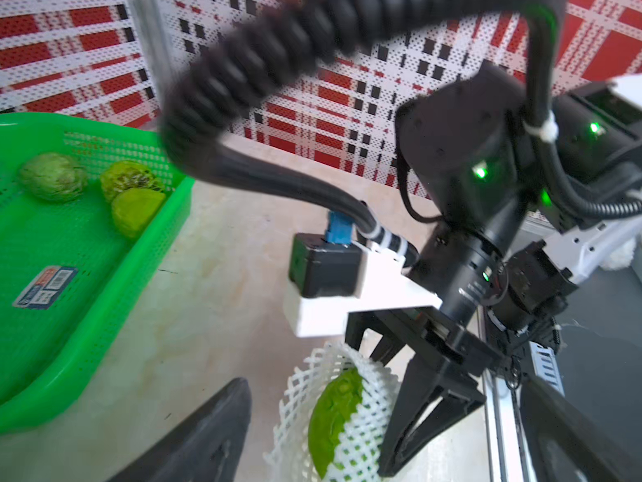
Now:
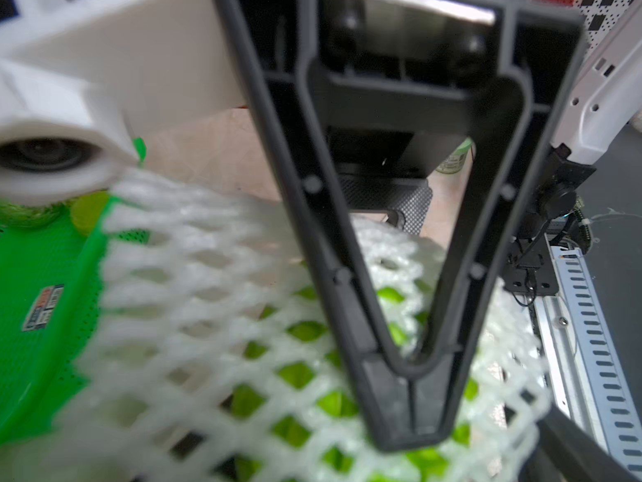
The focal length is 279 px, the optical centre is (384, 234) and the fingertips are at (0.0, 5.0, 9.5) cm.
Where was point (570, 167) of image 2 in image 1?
[566, 284]
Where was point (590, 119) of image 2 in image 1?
[587, 255]
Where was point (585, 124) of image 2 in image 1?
[584, 258]
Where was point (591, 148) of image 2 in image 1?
[583, 274]
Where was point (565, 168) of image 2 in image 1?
[564, 285]
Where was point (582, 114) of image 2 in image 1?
[581, 250]
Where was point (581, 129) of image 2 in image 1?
[581, 261]
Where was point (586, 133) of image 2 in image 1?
[583, 265]
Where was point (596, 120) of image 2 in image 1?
[591, 257]
